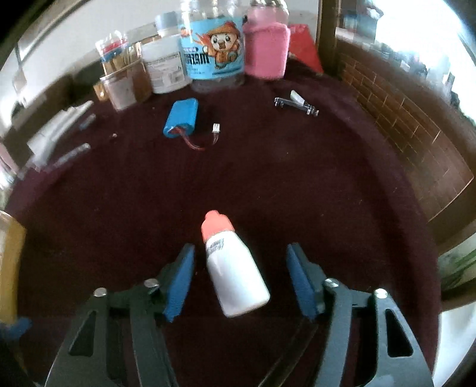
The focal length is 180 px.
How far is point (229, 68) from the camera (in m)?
0.220
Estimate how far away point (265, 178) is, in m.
0.154
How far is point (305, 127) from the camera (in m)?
0.188
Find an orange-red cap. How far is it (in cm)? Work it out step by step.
Pixel: (215, 222)
Edge pixels: (201, 228), (228, 218)
Span in pixels = √((228 − 201)² + (228 − 218)²) = 29 px
True span ≈ 1.9 cm
Depth = focal length × true span ÷ span in pixels = 180 × 1.9 ÷ 29 = 11.8 cm
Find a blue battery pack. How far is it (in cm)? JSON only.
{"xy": [182, 116], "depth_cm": 19.0}
